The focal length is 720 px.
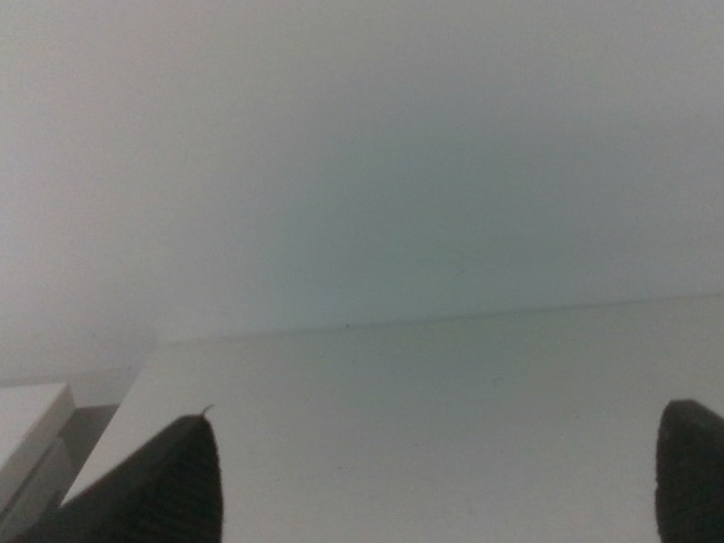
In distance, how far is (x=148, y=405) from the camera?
580 millimetres

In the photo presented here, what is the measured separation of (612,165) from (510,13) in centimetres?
15.6

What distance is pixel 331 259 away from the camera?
64.7cm

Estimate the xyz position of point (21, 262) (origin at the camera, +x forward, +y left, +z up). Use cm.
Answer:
(65.5, 29.4, 0.7)

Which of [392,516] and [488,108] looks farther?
[488,108]

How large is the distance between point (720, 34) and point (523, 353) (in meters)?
0.305

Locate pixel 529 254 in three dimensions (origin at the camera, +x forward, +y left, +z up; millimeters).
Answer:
(641, -152, 15)

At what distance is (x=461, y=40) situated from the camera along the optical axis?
57.2 centimetres

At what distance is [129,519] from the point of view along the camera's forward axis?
3.51 inches

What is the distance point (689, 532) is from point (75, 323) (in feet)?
2.136

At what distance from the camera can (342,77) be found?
58.6 cm

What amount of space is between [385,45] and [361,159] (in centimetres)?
9.4

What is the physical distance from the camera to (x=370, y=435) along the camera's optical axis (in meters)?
0.501

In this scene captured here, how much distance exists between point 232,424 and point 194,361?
0.403 feet

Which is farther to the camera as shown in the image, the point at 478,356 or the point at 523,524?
the point at 478,356

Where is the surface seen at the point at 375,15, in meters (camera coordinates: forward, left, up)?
(0.567, -0.011, 0.201)

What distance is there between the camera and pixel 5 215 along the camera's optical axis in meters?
0.638

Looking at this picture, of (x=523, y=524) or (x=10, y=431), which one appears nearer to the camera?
(x=523, y=524)

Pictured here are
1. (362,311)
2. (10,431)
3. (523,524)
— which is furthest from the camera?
(362,311)

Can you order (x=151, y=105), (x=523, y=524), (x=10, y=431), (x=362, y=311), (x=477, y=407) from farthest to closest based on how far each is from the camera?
(x=362, y=311) → (x=151, y=105) → (x=10, y=431) → (x=477, y=407) → (x=523, y=524)

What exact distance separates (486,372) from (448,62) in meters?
0.251

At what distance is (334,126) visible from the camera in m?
0.601

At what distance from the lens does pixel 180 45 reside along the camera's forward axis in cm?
58.1
